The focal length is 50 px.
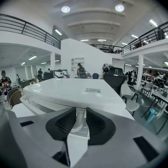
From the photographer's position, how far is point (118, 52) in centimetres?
403.4

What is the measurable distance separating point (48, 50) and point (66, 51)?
4.370ft

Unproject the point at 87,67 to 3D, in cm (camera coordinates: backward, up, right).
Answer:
(-339.1, 119.4, 27.4)

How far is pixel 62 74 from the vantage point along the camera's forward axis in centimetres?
300.8

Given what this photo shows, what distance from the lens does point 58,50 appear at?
3033mm

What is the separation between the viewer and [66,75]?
3402 millimetres

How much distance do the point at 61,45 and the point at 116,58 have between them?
5.218m

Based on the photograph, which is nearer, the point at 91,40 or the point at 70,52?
the point at 70,52

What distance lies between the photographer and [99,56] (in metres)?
3.201

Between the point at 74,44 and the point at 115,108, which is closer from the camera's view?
the point at 115,108

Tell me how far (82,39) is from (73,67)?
17.232 ft

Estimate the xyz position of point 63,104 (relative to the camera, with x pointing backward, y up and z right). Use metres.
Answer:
(-0.111, -0.051, -0.049)

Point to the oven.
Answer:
(73, 91)

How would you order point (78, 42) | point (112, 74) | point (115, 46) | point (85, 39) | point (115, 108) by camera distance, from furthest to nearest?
1. point (85, 39)
2. point (115, 46)
3. point (78, 42)
4. point (112, 74)
5. point (115, 108)

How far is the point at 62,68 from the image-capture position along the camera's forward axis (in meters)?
3.530

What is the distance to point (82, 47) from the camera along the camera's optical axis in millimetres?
3040

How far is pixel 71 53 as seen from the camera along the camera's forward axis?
3.192 m

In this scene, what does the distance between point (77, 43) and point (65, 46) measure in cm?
96.9
